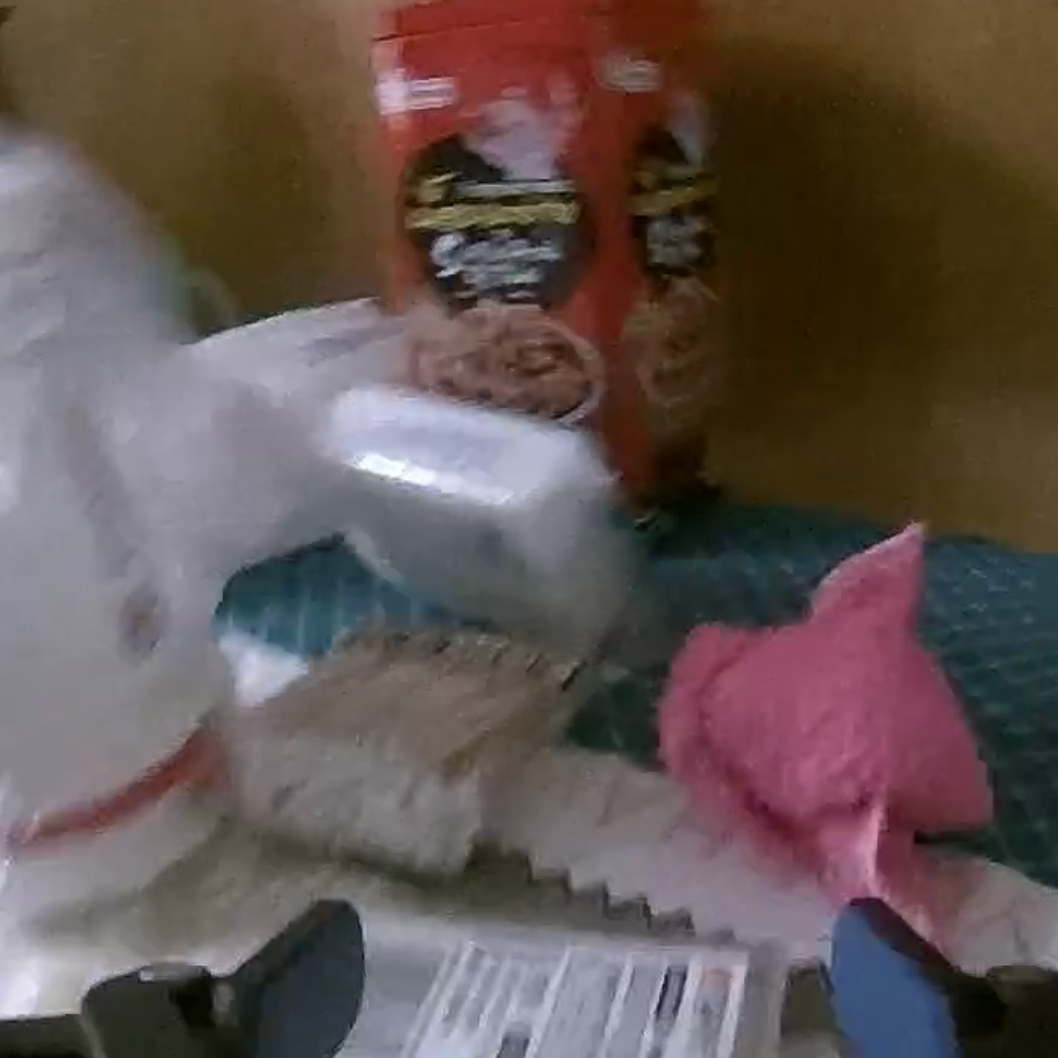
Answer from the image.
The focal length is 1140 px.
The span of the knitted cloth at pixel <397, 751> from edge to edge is 70 mm.
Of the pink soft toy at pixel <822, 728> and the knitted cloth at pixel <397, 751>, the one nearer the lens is the pink soft toy.
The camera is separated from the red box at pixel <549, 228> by 327 mm.
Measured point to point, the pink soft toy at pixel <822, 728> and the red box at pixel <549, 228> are 197 mm apart.
